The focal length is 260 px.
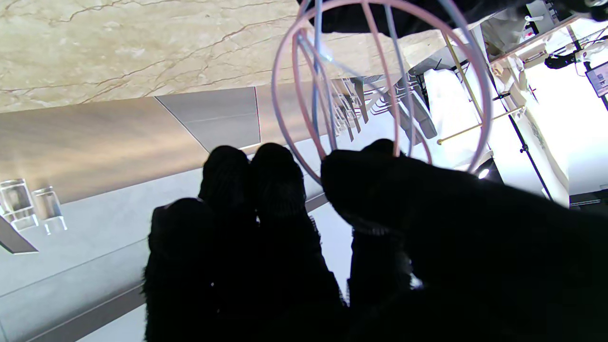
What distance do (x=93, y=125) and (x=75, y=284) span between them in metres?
0.231

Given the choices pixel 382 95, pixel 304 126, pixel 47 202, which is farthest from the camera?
pixel 382 95

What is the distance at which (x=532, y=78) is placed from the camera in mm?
2454

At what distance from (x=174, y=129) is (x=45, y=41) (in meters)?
0.231

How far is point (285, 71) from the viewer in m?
0.536

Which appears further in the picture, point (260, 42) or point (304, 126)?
point (304, 126)

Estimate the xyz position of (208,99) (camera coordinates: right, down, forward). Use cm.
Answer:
(-19.3, -14.4, 52.5)

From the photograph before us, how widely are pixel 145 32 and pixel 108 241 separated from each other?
293 mm

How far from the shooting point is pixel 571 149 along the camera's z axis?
2.526 metres

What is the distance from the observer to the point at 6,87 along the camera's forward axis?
0.287 m

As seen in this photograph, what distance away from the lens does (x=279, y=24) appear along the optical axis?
0.380 m

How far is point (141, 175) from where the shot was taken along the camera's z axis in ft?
1.402

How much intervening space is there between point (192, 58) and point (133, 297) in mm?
356

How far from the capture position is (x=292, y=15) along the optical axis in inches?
14.61

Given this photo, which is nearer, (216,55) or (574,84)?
(216,55)

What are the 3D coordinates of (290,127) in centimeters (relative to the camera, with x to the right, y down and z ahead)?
(-3.2, -11.0, 64.9)

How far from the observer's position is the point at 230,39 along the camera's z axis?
1.208 ft
